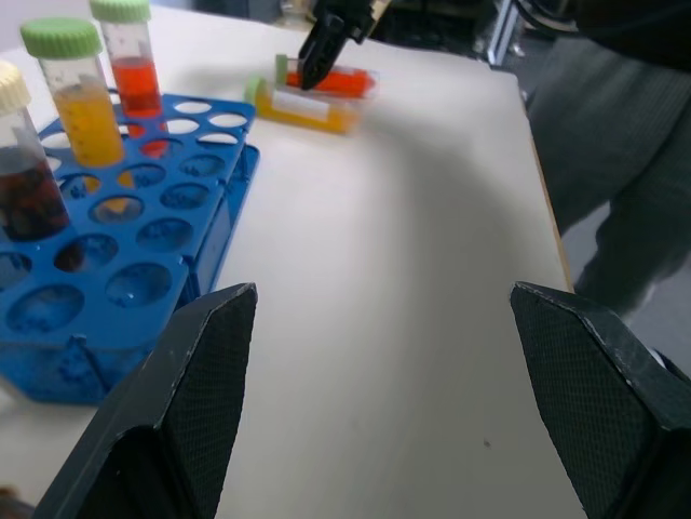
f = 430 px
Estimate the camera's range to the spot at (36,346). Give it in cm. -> 16.4
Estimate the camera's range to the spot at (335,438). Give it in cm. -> 19.1
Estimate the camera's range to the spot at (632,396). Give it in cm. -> 6.1
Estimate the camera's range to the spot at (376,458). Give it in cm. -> 18.5
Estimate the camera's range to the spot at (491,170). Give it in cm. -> 39.2
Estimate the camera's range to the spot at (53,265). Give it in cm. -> 19.3
